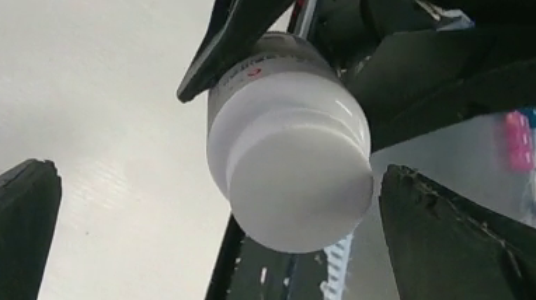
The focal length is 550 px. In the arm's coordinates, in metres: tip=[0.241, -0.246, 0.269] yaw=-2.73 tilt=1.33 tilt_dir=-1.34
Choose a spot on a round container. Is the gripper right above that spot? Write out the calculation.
Round container: at (286, 128)
Where the gripper would land: (217, 171)
Error right in the picture ≈ 0.006 m
Error up in the picture ≈ 0.007 m
Picture right, in the arm's axes = (cos(yaw), sin(yaw)) = (cos(-2.73), sin(-2.73)) = (-0.916, -0.400)
Picture up, in the arm's axes = (-sin(yaw), cos(yaw)) = (0.400, -0.916)
Move = error right × picture right + error up × picture up = 0.006 × (-0.916, -0.400) + 0.007 × (0.400, -0.916) = (-0.003, -0.009) m
Goal = tip + move = (0.241, -0.246) + (-0.003, -0.009) = (0.238, -0.255) m
Distance to move = √((-0.003)² + (-0.009)²) = 0.009 m
Lined up (within 0.02 m)? 0.009 < 0.02, so yes
